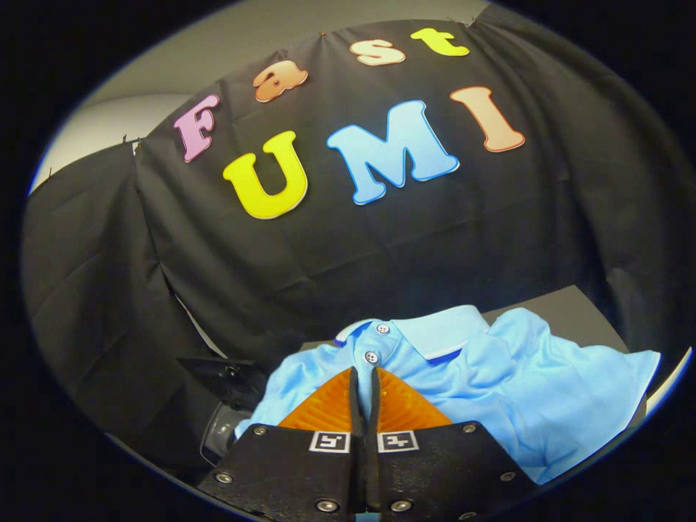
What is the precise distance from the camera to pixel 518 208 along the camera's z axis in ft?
1.957

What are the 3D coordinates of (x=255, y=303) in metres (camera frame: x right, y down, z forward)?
(-0.376, 0.191, 0.897)

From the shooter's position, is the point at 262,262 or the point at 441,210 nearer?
the point at 441,210

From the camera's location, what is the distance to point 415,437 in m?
0.060

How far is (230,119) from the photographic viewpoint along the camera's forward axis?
2.337ft

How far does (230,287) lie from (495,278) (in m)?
0.999

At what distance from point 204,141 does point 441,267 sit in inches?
43.69

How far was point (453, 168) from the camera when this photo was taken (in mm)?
615

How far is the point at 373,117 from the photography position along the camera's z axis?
62.3 cm

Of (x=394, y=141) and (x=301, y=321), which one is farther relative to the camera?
(x=301, y=321)

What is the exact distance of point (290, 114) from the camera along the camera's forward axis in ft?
2.247

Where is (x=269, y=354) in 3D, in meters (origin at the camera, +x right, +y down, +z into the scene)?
(-0.366, 0.480, 0.959)

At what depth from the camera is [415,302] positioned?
2.669 feet

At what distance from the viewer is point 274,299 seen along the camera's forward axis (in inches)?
35.13

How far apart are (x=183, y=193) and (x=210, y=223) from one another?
0.225 m

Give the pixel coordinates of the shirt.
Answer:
[515, 384]

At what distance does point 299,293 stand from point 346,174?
519 millimetres
